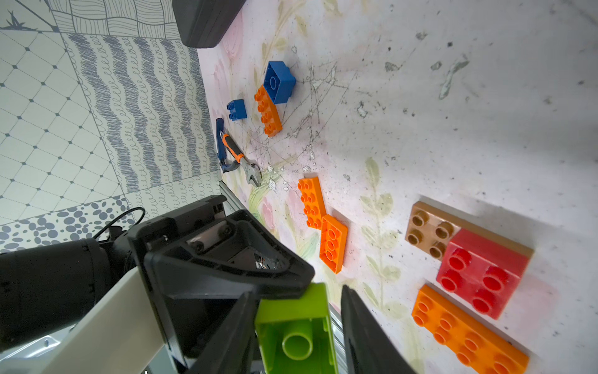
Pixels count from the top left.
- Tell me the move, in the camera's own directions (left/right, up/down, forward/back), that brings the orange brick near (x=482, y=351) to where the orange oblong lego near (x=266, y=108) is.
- 169 millimetres to the left, 206 millimetres up, 155 millimetres forward
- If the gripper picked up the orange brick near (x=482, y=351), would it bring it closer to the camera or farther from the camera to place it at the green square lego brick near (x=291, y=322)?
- closer
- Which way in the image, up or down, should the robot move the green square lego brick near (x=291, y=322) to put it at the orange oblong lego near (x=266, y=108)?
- up
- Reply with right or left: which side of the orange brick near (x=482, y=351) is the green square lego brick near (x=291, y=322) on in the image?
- left
